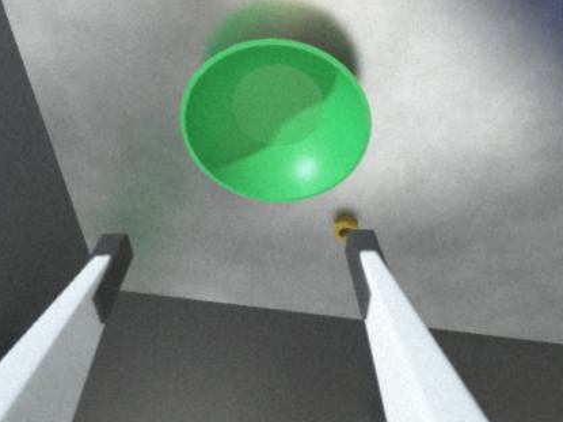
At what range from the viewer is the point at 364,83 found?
0.245 m

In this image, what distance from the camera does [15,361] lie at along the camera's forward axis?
0.080m

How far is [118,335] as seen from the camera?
1.835 metres

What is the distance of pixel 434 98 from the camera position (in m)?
0.250

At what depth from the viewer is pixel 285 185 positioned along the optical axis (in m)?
0.277

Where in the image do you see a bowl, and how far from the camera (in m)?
(276, 120), 0.263 m

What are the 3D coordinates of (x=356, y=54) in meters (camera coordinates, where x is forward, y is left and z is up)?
(0.233, -0.044, 0.093)

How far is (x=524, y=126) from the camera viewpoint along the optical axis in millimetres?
261

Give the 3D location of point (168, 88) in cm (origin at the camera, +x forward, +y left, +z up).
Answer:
(25.5, 7.4, 8.1)

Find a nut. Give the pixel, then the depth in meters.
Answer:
[343,223], 0.323 meters

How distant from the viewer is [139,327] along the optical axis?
1.767 meters

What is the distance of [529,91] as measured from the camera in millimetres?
244
